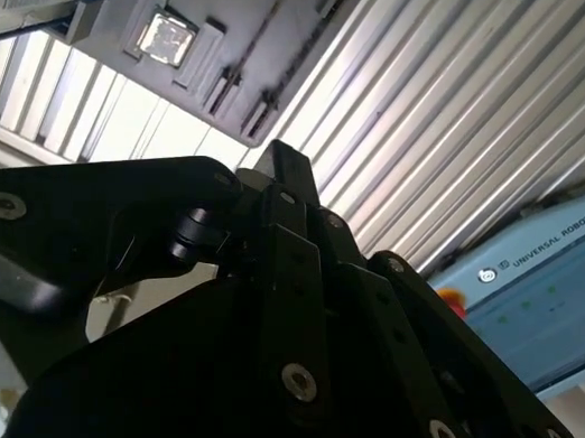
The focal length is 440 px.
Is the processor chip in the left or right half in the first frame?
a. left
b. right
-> a
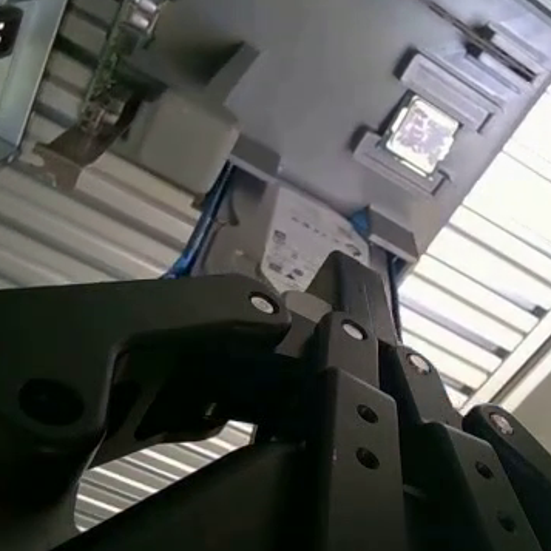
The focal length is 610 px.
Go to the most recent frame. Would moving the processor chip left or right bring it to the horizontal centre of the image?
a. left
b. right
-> a
